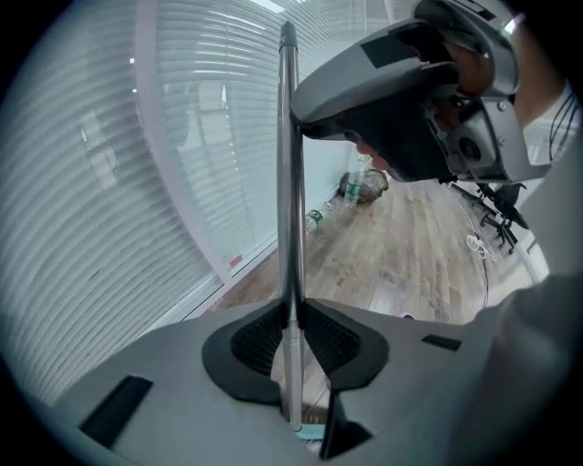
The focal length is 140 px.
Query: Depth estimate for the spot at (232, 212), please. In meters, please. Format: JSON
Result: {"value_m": 0.370}
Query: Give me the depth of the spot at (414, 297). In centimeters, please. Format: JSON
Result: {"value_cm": 41.9}
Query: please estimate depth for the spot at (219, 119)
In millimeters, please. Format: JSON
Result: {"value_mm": 221}
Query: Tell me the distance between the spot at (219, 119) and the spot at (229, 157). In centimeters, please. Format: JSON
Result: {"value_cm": 9.0}
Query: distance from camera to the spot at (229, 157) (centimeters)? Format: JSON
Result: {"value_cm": 28.8}
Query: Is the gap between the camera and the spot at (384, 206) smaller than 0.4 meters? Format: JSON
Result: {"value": false}
